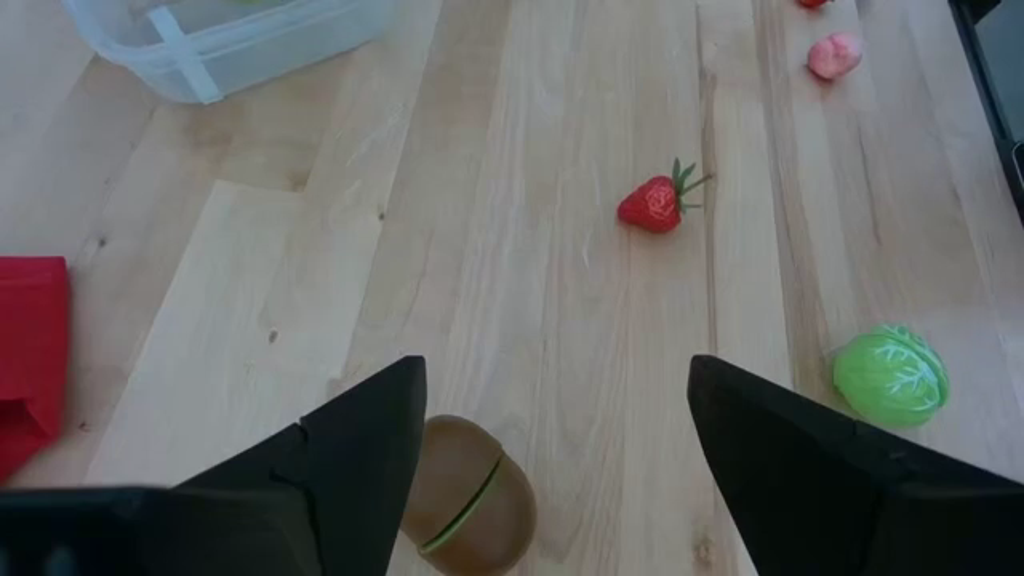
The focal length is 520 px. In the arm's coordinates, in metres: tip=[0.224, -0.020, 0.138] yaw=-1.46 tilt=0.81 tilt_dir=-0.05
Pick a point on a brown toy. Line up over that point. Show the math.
Brown toy: at (466, 504)
Going straight down, the gripper lands at: (499, 458)
Error right in the image ≈ -0.012 m
Error up in the image ≈ -0.018 m
Image right, in the arm's axes = (cos(yaw), sin(yaw)) = (cos(-1.46), sin(-1.46)) = (0.111, -0.994)
Image up, in the arm's axes = (-sin(yaw), cos(yaw)) = (0.994, 0.111)
Move = error right × image right + error up × image up = -0.012 × (0.111, -0.994) + (-0.018) × (0.994, 0.111) = (-0.019, 0.010) m
Goal = tip + move = (0.224, -0.020) + (-0.019, 0.010) = (0.205, -0.010) m
Length of the move = √((-0.019)² + 0.010²) = 0.021 m
Lined up before the move (within 0.02 m)? 0.021 ≥ 0.02, so no
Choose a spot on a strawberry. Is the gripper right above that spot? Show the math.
Strawberry: at (655, 204)
Going straight down, the gripper lands at: (499, 458)
Error right in the image ≈ 0.087 m
Error up in the image ≈ 0.138 m
Image right, in the arm's axes = (cos(yaw), sin(yaw)) = (cos(-1.46), sin(-1.46)) = (0.111, -0.994)
Image up, in the arm's axes = (-sin(yaw), cos(yaw)) = (0.994, 0.111)
Move = error right × image right + error up × image up = 0.087 × (0.111, -0.994) + 0.138 × (0.994, 0.111) = (0.147, -0.071) m
Goal = tip + move = (0.224, -0.020) + (0.147, -0.071) = (0.371, -0.091) m
Length of the move = √(0.147² + (-0.071)²) = 0.163 m
Lined up (within 0.02 m)? 0.163 ≥ 0.02, so no
